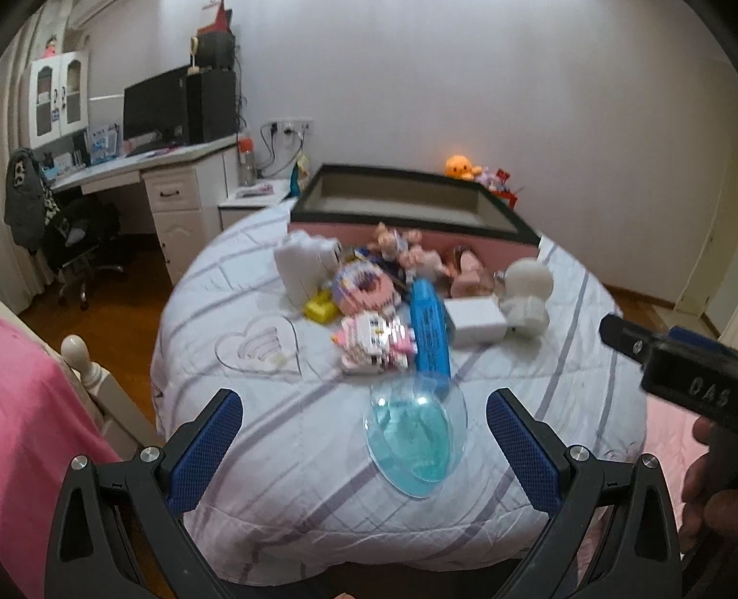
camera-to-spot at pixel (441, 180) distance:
19 inches
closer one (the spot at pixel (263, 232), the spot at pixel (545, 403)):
the spot at pixel (545, 403)
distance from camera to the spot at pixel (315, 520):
5 inches
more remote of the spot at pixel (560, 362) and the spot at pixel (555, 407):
the spot at pixel (560, 362)
